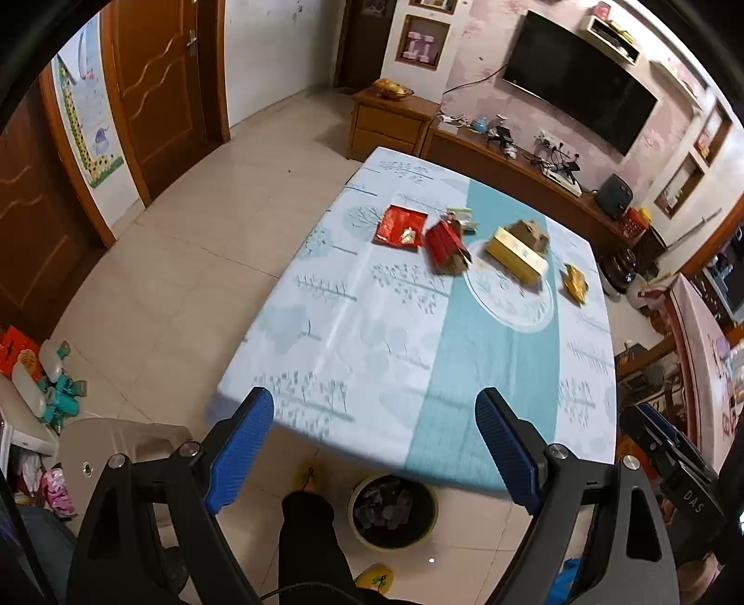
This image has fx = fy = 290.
### After rotating the frame by 180°, which direction from the yellow wrapper at (x=574, y=281), left or right, would you look to find the flat red wrapper at (x=400, y=227)?
Right.

### After rotating the picture half a turn, is the small green packet at (x=462, y=216) on the left or right of the yellow wrapper at (x=574, y=281)?
Right.

